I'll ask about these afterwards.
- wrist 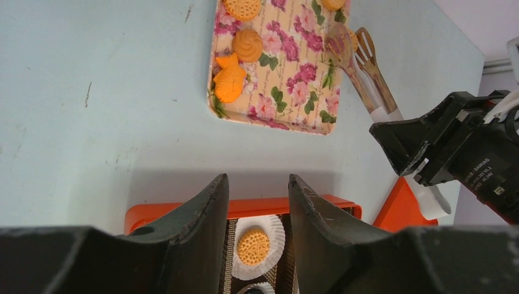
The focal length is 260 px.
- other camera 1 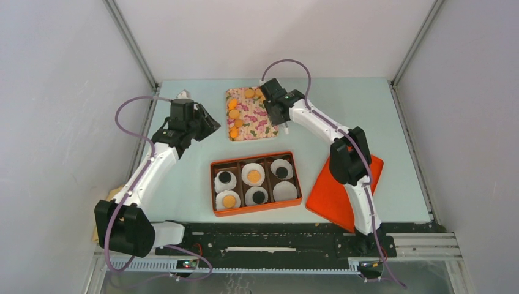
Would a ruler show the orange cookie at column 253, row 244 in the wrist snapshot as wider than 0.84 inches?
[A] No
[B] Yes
B
